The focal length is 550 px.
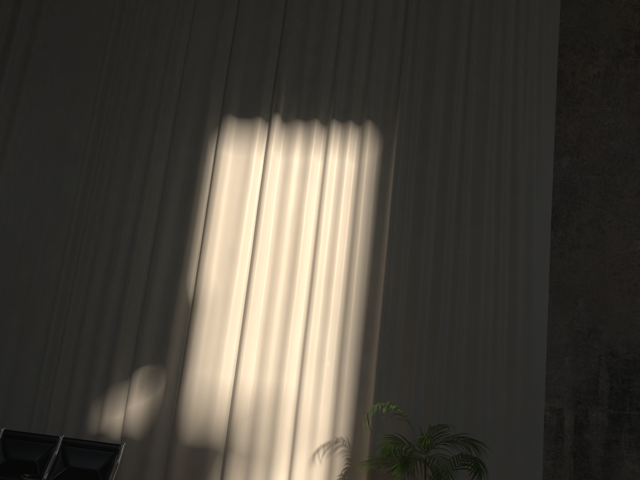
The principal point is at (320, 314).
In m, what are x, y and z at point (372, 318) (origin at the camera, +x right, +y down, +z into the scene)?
(0.53, 0.04, 5.57)

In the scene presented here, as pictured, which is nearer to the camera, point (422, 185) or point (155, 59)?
point (422, 185)

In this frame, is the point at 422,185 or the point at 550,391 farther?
the point at 422,185

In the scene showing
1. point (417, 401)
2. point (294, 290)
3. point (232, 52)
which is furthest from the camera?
point (232, 52)

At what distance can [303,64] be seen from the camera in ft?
20.2

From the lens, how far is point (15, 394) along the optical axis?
232 inches

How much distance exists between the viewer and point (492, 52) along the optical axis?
5.89 metres

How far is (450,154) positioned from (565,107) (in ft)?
4.48

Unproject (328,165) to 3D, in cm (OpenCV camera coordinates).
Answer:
(9, -159, 589)

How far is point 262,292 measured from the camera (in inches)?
228

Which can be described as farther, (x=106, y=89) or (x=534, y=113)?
(x=106, y=89)

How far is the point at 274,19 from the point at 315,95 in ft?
3.70

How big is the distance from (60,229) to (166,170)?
4.50 ft

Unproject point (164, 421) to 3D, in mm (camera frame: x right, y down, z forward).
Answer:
(-1597, 1103, 5649)

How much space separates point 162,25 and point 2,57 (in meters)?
2.06

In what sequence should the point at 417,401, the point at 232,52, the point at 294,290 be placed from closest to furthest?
the point at 417,401 → the point at 294,290 → the point at 232,52

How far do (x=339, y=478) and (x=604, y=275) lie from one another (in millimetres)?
3316

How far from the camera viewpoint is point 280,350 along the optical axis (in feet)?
18.4

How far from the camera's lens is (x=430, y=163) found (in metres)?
5.77

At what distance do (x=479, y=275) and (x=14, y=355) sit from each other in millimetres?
5023

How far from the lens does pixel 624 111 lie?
18.9ft

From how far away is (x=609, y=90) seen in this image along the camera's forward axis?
5837 millimetres

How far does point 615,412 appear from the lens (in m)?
5.24
